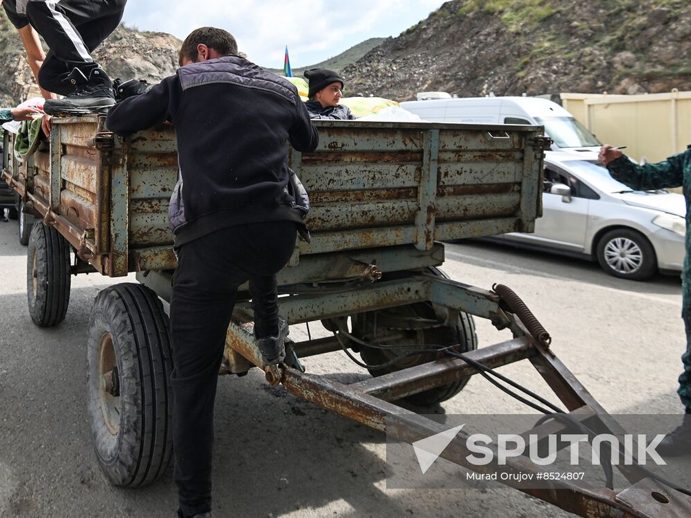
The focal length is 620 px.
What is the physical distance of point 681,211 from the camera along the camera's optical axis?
25.8ft

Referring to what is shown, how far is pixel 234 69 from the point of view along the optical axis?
236 centimetres

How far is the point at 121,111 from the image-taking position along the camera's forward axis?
2371mm

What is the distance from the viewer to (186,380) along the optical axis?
7.91ft

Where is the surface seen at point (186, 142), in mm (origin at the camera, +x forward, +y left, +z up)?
(2325, 593, 438)

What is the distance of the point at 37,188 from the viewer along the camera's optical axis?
15.3 ft

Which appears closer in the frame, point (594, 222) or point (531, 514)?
point (531, 514)

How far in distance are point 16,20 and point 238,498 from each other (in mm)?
3682

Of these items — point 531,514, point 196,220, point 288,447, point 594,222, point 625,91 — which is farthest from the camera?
point 625,91

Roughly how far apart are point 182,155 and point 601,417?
1.90m

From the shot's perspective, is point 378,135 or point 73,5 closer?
point 378,135

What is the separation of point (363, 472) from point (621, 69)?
23635 mm

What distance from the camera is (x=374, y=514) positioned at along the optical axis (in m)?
2.91

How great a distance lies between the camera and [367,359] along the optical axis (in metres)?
4.24

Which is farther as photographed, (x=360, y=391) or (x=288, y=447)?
(x=288, y=447)

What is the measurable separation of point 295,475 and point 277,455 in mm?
227

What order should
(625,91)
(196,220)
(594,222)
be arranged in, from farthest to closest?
(625,91), (594,222), (196,220)

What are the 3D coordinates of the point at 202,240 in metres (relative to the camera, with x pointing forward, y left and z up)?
(2.30, 0.52, 0.07)

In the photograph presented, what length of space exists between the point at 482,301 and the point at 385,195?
2.41 feet

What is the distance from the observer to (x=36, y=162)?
4.72 m

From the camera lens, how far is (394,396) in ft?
8.50

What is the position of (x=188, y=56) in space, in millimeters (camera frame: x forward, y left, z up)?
(2635, 670, 862)

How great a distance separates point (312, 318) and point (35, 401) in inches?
80.1
